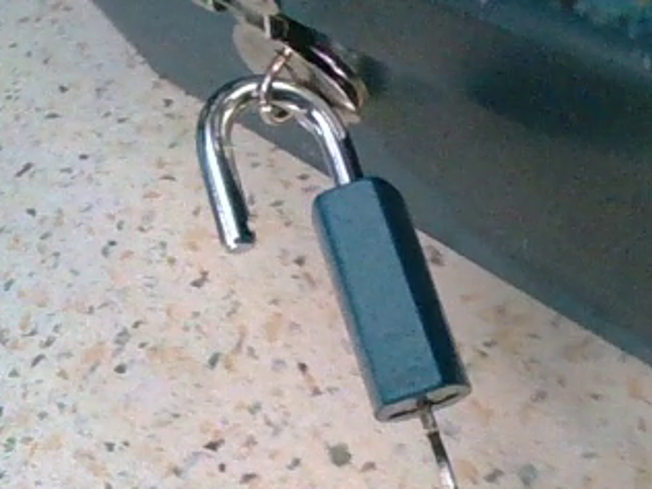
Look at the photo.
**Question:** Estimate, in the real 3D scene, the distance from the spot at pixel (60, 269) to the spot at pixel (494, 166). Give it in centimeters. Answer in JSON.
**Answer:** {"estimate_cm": 10.8}

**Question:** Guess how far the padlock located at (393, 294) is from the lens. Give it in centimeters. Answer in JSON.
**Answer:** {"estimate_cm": 8.5}

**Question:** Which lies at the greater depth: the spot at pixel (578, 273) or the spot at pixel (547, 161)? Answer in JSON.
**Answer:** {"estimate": "spot at pixel (578, 273)"}

